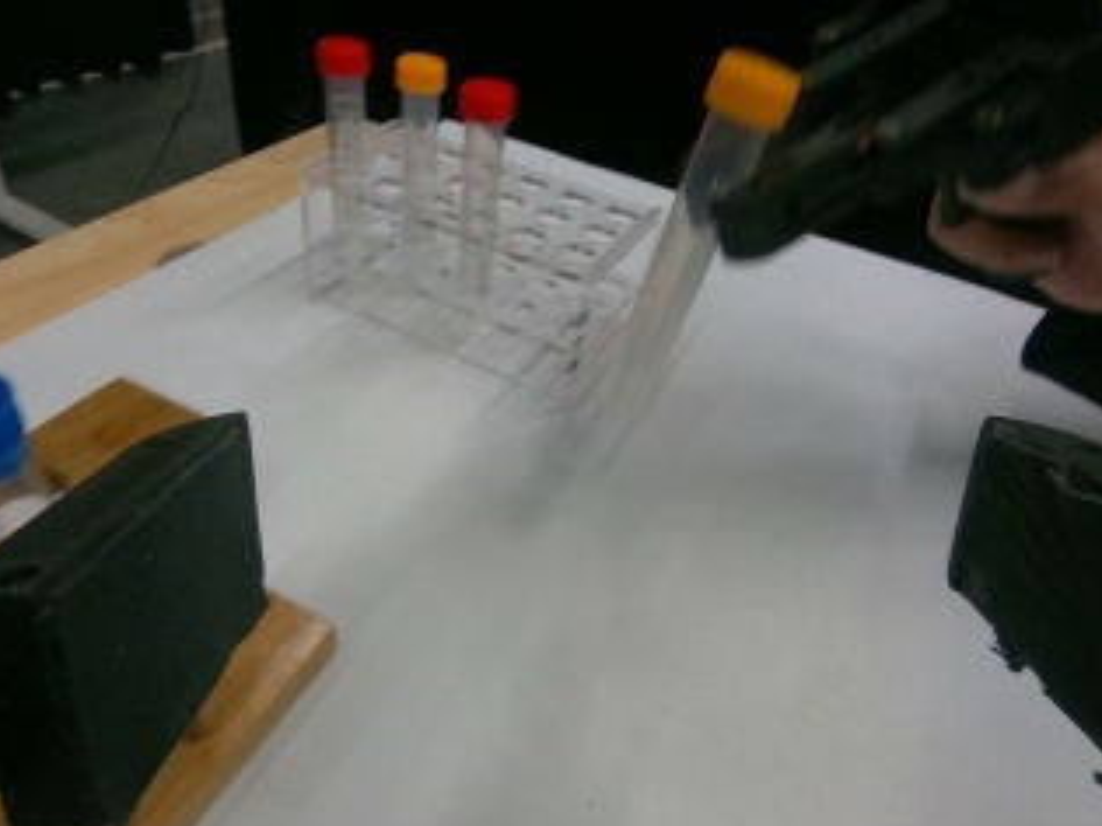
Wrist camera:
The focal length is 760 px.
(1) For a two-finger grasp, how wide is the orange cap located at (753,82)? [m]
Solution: Around 0.021 m, I'd say.
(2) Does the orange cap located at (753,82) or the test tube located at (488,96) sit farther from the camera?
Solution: The test tube is farther.
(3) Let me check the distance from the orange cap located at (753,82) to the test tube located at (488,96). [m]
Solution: Estimated: 0.141 m.
